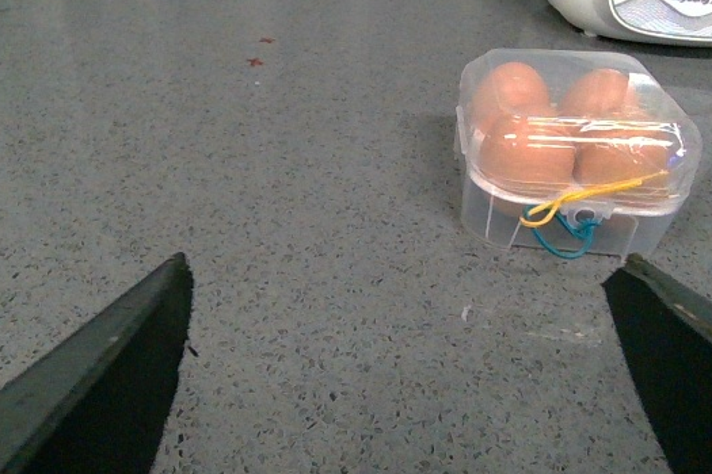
<question>What's the fingertip-to-target distance if the target is the box near 574,134 (cm)? Format: JSON</question>
<answer>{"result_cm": 16.3}</answer>
<question>What's the fingertip-to-target distance if the target is the egg near 513,87 (cm)? Format: JSON</question>
<answer>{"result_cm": 19.5}</answer>
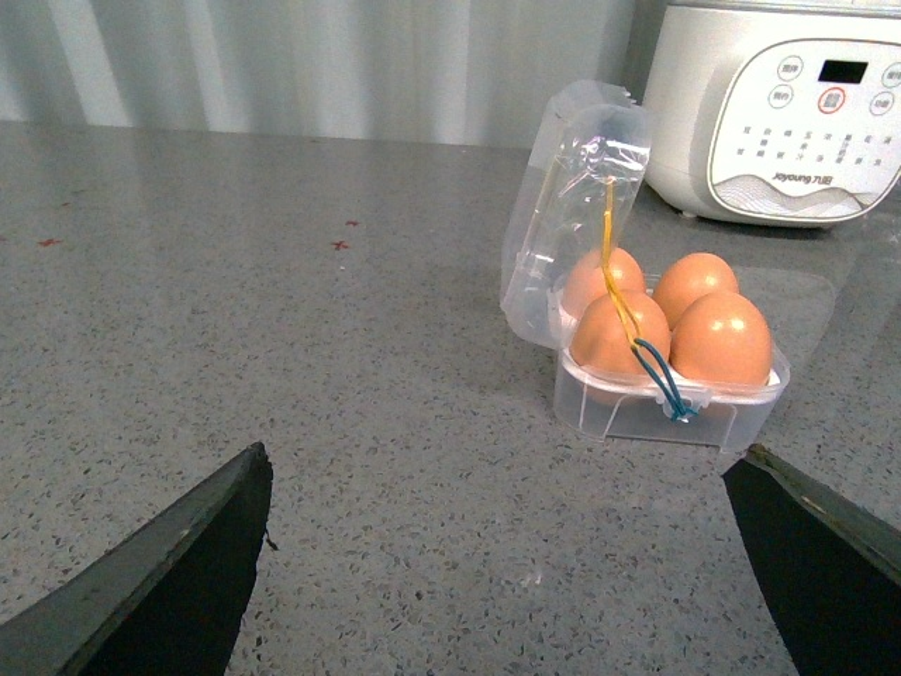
<question>What's the fingertip-to-target distance if the target is the egg near 721,337 (cm)? Format: JSON</question>
<answer>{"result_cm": 16.5}</answer>
